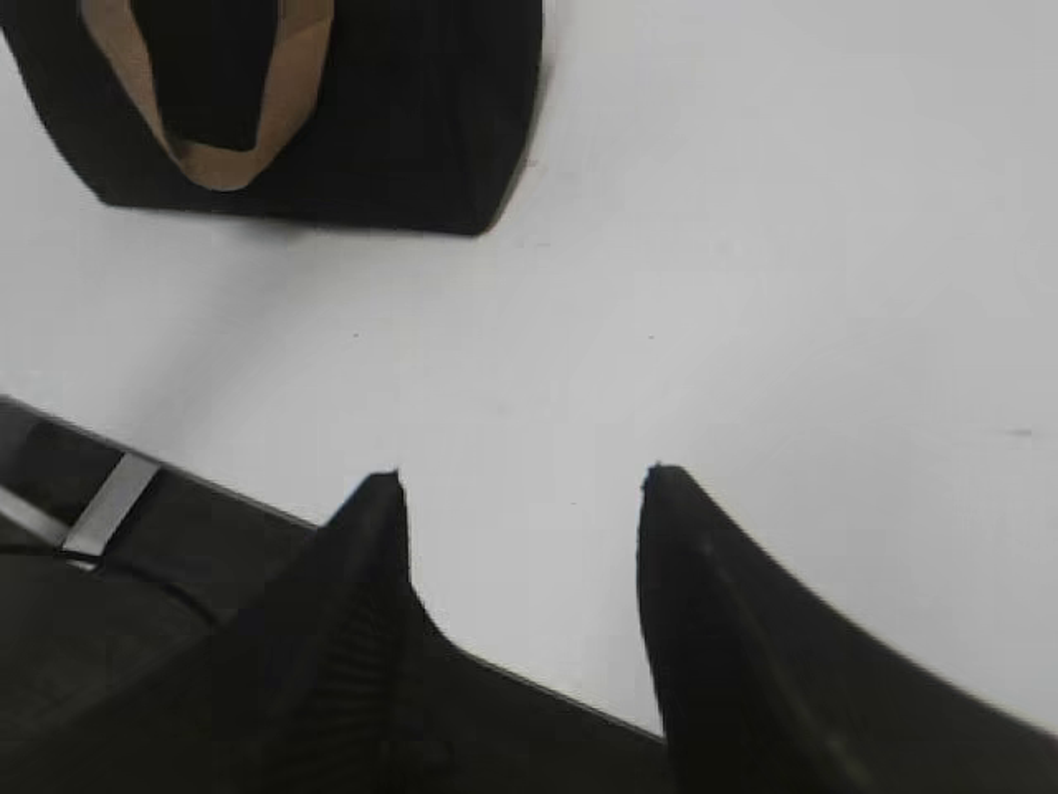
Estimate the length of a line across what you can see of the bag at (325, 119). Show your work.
Actual size ≈ 26.5 cm
Edges: (40, 119), (534, 119)
Apparent size = 534 - 40 = 494 px
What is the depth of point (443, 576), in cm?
34.0
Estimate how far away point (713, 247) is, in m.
0.41
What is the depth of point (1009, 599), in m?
0.30
